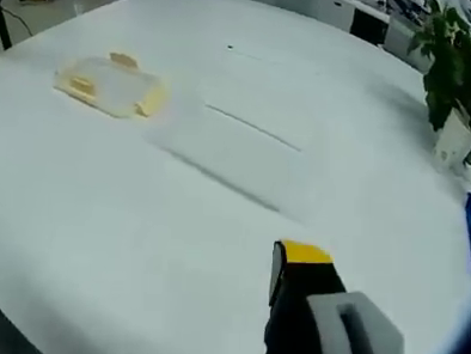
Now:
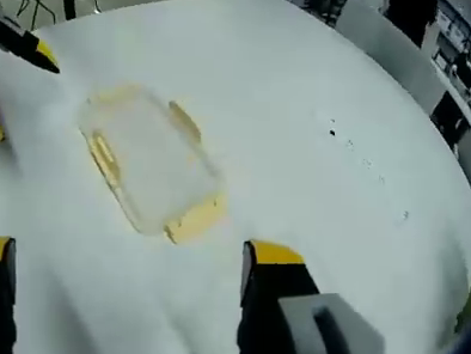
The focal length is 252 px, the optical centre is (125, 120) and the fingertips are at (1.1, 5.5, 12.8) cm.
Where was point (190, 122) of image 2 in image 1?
[127, 59]
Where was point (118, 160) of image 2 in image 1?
[92, 82]
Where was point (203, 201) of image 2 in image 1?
[153, 93]
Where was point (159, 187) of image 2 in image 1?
[121, 94]
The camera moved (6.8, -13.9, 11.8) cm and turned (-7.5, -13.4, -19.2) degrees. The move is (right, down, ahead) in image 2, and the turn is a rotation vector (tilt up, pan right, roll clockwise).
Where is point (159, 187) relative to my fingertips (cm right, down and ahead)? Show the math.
In image 1: (121, 94)
Lens distortion: small
Without the rotation = (121, 94) rotated by (7.5, 13.4, 19.2) degrees = (195, 70)
Disparity in y = 70 - 187 = -117 px
Pixels from centre = 70 - 120 = -50 px
Depth = (focal length × move down - pixels from centre × move ahead) / disparity = (252 × (-13.9) - (-50) × 11.8) / (-117) = (-3502.8 - (-590)) / (-117) = -2912.8 / (-117) = 24.9 cm
Right of the camera ≈ 3.5 cm
Down from the camera ≈ 6.8 cm
Offset = (right, down, depth) - fingertips = (3.5, 6.8, 24.9) - (1.1, 5.5, 12.8) = (2.4, 1.3, 12.1) cm
If I closed now, would that point be between the fingertips? no
